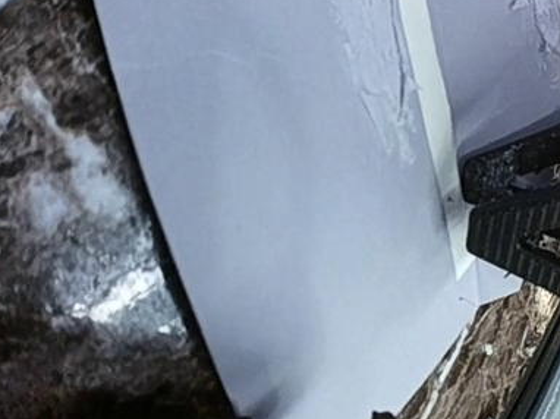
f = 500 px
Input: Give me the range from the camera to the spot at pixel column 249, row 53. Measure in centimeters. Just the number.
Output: 9.4
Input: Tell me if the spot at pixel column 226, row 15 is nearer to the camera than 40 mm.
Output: No
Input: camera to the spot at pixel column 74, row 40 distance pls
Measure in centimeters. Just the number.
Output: 7.0
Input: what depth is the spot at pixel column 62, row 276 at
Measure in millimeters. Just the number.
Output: 73
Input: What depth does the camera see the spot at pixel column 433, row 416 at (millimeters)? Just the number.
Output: 167
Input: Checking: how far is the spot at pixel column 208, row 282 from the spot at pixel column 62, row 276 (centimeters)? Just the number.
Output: 2.8
